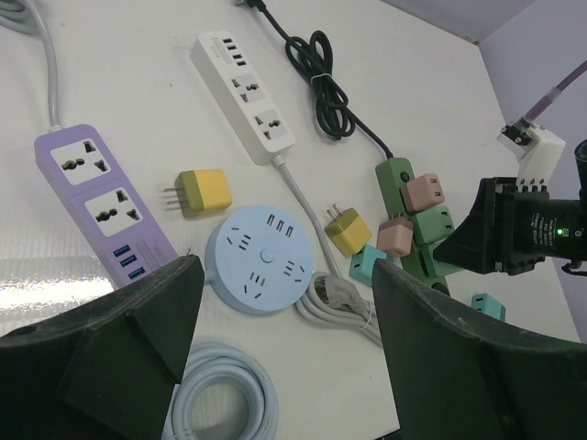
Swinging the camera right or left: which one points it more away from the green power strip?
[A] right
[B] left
B

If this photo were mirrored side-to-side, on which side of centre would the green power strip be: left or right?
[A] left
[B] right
A

